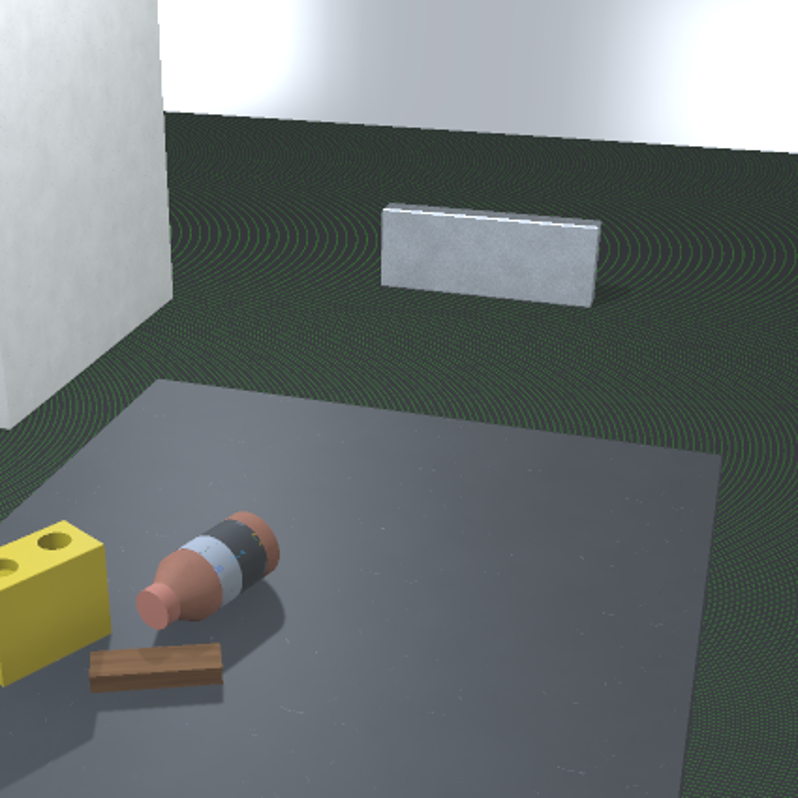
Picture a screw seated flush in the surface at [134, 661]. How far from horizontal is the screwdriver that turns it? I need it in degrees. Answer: 90
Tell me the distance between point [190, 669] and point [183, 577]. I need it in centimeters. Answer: 7.2
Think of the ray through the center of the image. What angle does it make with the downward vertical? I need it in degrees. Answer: 66
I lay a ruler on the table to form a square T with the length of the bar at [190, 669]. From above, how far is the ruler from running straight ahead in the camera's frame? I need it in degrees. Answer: 10
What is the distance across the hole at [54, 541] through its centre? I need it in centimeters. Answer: 2.4
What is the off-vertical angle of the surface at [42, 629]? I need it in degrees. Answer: 0
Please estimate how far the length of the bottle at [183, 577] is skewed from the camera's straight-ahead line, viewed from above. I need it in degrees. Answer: 32
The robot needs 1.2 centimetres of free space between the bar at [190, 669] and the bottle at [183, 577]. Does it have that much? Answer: yes
